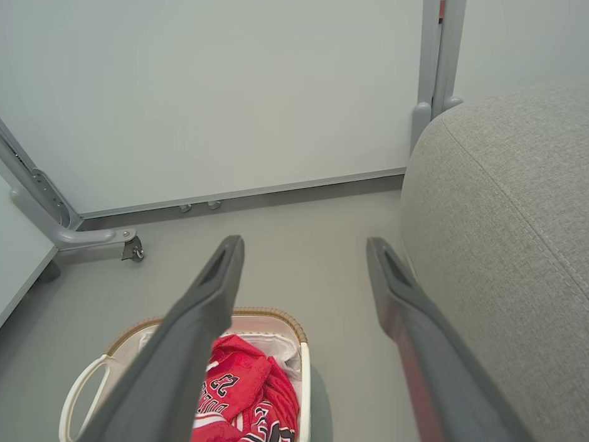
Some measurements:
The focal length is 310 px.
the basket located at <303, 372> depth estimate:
14 in
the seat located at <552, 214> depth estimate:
10 in
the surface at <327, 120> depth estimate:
29 in
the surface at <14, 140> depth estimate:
31 in
